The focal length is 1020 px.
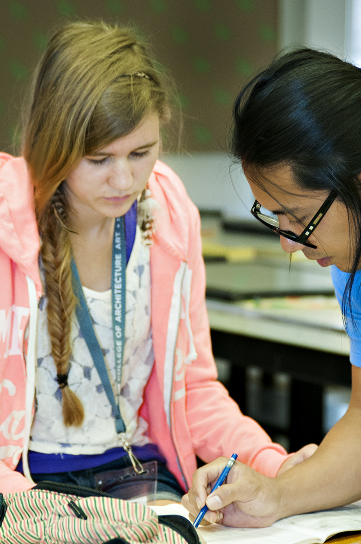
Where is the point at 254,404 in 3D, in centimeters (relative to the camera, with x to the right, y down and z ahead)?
(31, 56, 429)

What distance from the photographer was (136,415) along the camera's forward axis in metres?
1.71

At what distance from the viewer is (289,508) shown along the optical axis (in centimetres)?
131

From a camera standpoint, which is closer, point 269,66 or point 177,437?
point 269,66

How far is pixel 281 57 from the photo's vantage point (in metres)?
1.28

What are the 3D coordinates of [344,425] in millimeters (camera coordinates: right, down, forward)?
(233, 218, 1437)

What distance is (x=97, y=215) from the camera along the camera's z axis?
169 centimetres

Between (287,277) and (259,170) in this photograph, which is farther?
(287,277)

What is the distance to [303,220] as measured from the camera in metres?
1.26

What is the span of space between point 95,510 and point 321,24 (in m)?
6.13

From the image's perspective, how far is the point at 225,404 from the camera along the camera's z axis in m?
1.75

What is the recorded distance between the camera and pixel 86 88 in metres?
1.54

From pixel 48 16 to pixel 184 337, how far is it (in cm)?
465

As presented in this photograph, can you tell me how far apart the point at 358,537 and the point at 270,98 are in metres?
0.55

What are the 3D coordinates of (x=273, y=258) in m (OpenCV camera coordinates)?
(0.33, -0.05, 3.62)

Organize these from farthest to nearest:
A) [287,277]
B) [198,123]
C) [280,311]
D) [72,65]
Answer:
[198,123] > [287,277] > [280,311] > [72,65]

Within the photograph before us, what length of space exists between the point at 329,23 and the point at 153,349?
5393 millimetres

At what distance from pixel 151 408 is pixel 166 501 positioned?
334 mm

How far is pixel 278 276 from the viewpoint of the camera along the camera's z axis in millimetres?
3145

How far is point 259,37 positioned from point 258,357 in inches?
175

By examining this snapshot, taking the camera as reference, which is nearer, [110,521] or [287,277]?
[110,521]

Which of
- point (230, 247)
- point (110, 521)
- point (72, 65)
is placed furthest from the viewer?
point (230, 247)

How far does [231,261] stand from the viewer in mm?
3526
